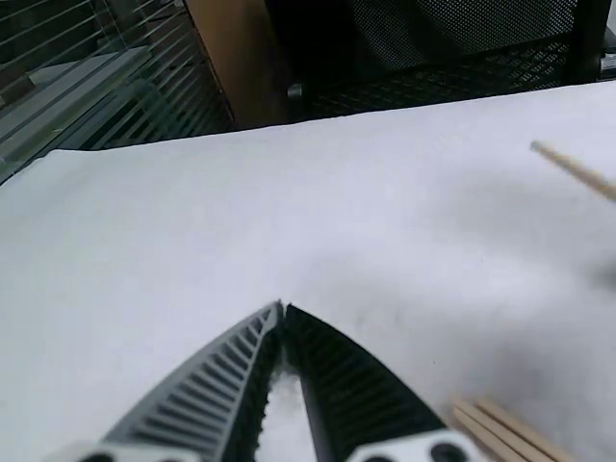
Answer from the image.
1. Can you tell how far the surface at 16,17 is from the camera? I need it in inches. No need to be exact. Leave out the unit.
28
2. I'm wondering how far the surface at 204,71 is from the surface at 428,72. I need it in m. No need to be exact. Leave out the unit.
0.66
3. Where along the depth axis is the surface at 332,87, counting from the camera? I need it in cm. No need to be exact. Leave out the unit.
78
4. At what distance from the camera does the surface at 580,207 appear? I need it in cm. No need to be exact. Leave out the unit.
29
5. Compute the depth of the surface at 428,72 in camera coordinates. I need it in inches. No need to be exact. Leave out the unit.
28
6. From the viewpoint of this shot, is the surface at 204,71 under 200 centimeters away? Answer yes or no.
Yes.
